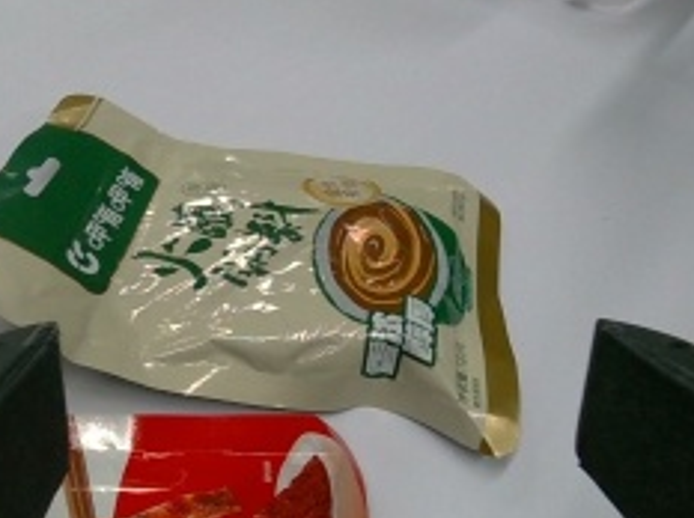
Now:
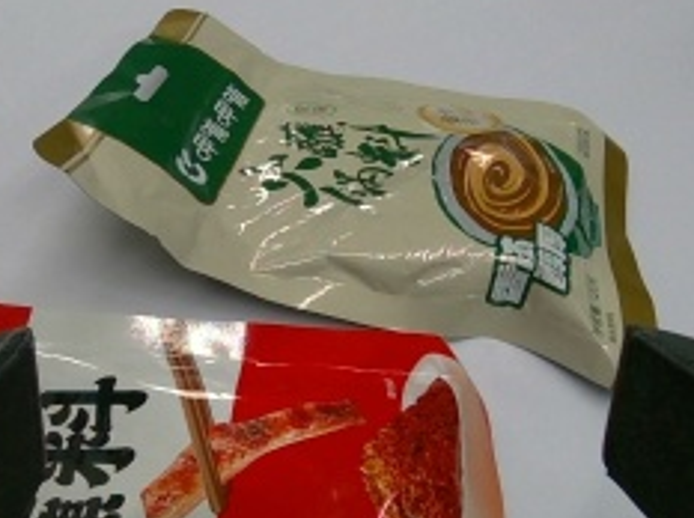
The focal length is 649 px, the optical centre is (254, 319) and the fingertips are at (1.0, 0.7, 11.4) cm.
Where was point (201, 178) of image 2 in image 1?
[92, 267]
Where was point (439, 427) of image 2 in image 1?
[311, 507]
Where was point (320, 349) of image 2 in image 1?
[202, 436]
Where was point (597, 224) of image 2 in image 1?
[468, 289]
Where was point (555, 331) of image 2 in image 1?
[427, 398]
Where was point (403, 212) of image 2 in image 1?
[284, 291]
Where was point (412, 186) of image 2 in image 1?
[294, 263]
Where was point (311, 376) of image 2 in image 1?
[193, 464]
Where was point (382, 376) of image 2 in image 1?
[261, 459]
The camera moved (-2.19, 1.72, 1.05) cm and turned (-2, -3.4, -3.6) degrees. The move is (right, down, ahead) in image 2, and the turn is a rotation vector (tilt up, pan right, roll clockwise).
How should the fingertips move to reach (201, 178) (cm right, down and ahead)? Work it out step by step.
Same point in image 1: (92, 267)
Lens distortion: small
With the camera's turn undone = (92, 267) rotated by (2, 3.4, 3.6) degrees = (136, 236)
Parallax in x = 136 - 201 = -65 px
Pixels from centre = 136 - 254 = -118 px
Depth = (focal length · move right - pixels from centre · move ahead) / parallax = (649 · (-2.19) - (-118) · 1.05) / (-65) = (-1421.31 - (-123.9)) / (-65) = -1297.41 / (-65) = 20.0 cm
Right of the camera = (x - centre x) · depth / focal length = (201 - 254) · 20.0 / 649 = -1.6 cm
Down from the camera = (y - centre y) · depth / focal length = (178 - 319) · 20.0 / 649 = -4.3 cm
From the fingertips = (right, down, depth) - fingertips = (-1.6, -4.3, 20.0) - (1.0, 0.7, 11.4) = (-2.6, -5.0, 8.6) cm
Between the fingers? no
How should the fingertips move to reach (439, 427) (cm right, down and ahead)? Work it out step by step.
Same point in image 1: (311, 507)
Lens distortion: small
With the camera's turn undone = (311, 507) rotated by (2, 3.4, 3.6) degrees = (338, 488)
Parallax in x = 338 - 439 = -101 px
Pixels from centre = 338 - 254 = 84 px
Depth = (focal length · move right - pixels from centre · move ahead) / parallax = (649 · (-2.19) - 84 · 1.05) / (-101) = (-1421.31 - 88.2) / (-101) = -1509.51 / (-101) = 14.9 cm
Right of the camera = (x - centre x) · depth / focal length = (439 - 254) · 14.9 / 649 = 4.2 cm
Down from the camera = (y - centre y) · depth / focal length = (427 - 319) · 14.9 / 649 = 2.5 cm
From the fingertips = (right, down, depth) - fingertips = (4.2, 2.5, 14.9) - (1.0, 0.7, 11.4) = (3.2, 1.8, 3.5) cm
Between the fingers? no
